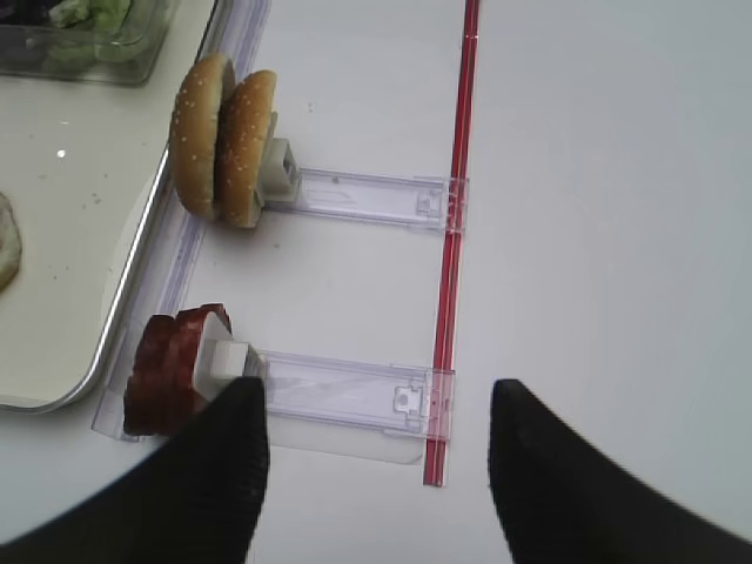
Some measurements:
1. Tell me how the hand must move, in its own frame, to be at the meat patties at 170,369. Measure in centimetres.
9 centimetres left / 7 centimetres down / 13 centimetres forward.
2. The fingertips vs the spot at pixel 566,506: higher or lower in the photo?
Higher.
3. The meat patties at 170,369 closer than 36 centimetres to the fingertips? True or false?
True.
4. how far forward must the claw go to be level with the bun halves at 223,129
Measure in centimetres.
22 centimetres.
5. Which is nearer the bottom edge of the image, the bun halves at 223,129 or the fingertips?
The fingertips.
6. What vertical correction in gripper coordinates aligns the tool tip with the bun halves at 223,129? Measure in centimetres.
3 centimetres up.
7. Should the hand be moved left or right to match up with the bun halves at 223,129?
Left.
